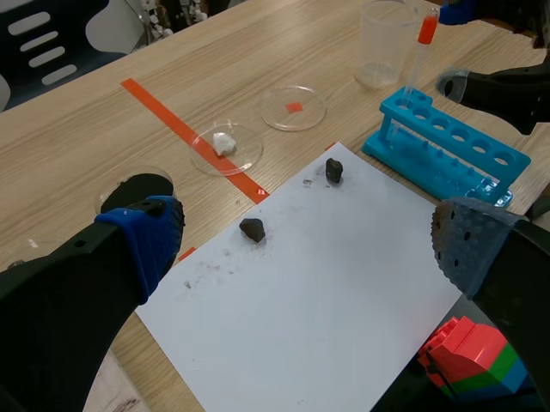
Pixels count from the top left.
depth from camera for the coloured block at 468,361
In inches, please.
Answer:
10.3
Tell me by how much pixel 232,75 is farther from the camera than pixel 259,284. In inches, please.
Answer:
7.7
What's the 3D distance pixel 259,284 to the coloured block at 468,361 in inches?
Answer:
7.2
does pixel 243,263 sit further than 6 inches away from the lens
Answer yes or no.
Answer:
Yes.
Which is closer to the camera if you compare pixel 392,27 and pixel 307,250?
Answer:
pixel 307,250
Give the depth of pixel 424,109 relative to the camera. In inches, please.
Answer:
13.7
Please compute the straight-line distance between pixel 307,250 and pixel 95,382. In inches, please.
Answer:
8.4
